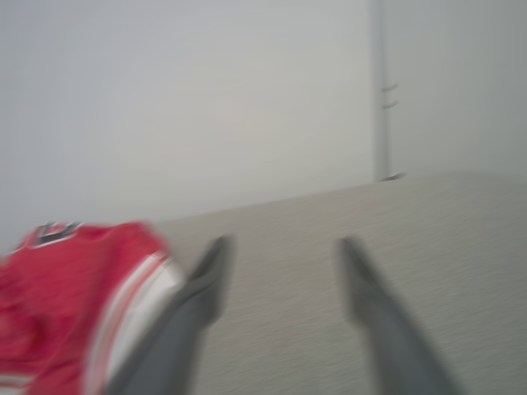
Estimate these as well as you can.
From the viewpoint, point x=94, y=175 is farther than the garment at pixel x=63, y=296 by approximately 0.47 meters.
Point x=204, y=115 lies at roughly 0.61 meters from the camera.
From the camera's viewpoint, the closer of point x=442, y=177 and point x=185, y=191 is point x=442, y=177.
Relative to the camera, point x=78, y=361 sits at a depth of 0.20 meters.
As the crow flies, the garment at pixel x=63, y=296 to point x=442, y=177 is 0.50 meters.
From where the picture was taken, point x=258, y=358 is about 0.22 meters away.
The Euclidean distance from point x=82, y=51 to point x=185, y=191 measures 0.35 meters.
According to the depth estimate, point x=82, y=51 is 0.57 meters from the camera.
